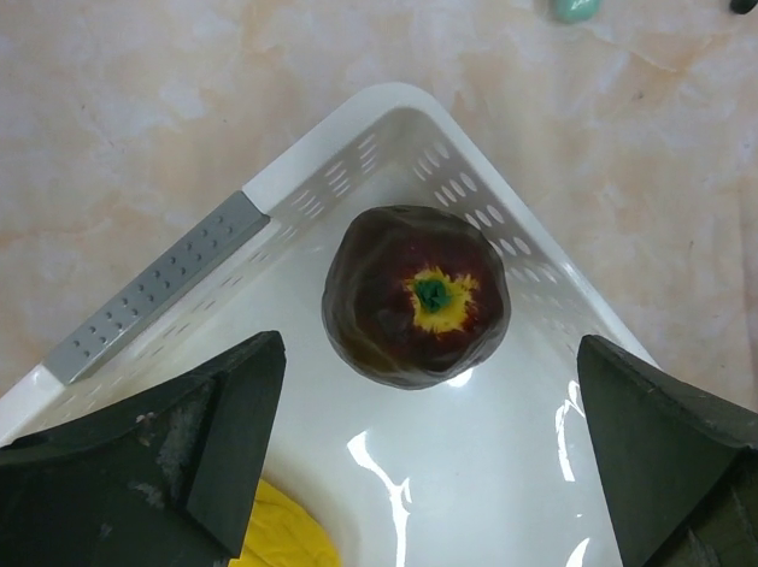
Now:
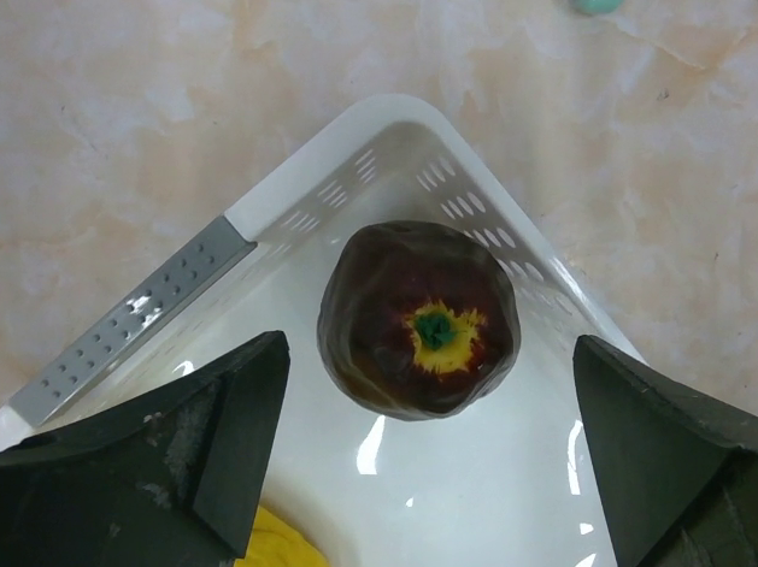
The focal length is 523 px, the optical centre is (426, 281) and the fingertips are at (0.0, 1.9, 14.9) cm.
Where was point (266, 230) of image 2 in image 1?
[279, 206]
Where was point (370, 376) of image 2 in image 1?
[373, 337]
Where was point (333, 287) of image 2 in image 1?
[337, 264]
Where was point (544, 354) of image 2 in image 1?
[532, 334]
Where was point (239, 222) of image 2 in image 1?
[255, 195]
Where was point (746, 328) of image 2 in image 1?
[721, 311]
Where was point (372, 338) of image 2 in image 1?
[375, 303]
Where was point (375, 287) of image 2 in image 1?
[378, 256]
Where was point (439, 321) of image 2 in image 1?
[436, 286]
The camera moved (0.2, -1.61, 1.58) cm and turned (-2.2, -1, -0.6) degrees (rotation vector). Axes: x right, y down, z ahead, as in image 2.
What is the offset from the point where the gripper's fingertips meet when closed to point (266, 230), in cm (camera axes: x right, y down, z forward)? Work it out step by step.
Match in image 1: (279, 206)
Lens distortion: small
Without the rotation = (279, 206) rotated by (2.2, 1, 0.6) degrees = (289, 184)
Parallax in y = 184 - 230 = -46 px
Pixels from centre = 184 - 281 = -97 px
Depth = (focal length × move down - pixels from centre × move ahead) / parallax = (523 × (-1.61) - (-97) × 1.58) / (-46) = (-842.03 - (-153.26)) / (-46) = -688.77 / (-46) = 15.0 cm
Right of the camera = (x - centre x) × depth / focal length = (266 - 426) × 15.0 / 523 = -4.6 cm
Down from the camera = (y - centre y) × depth / focal length = (230 - 281) × 15.0 / 523 = -1.5 cm
Offset = (right, down, depth) - fingertips = (-4.6, -1.5, 15.0) - (0.0, 1.9, 14.9) = (-4.6, -3.4, 0.1) cm
If I closed now, would that point be between the fingertips? no
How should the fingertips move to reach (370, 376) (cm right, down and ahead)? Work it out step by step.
Match in image 1: (373, 337)
Lens distortion: small
Without the rotation = (373, 337) rotated by (2.2, 1, 0.6) degrees = (382, 316)
Parallax in y = 316 - 376 = -60 px
Pixels from centre = 316 - 281 = 35 px
Depth = (focal length × move down - pixels from centre × move ahead) / parallax = (523 × (-1.61) - 35 × 1.58) / (-60) = (-842.03 - 55.3) / (-60) = -897.33 / (-60) = 15.0 cm
Right of the camera = (x - centre x) × depth / focal length = (370 - 426) × 15.0 / 523 = -1.6 cm
Down from the camera = (y - centre y) × depth / focal length = (376 - 281) × 15.0 / 523 = 2.7 cm
Offset = (right, down, depth) - fingertips = (-1.6, 2.7, 15.0) - (0.0, 1.9, 14.9) = (-1.6, 0.8, 0.1) cm
If I closed now, would that point be between the fingertips? yes
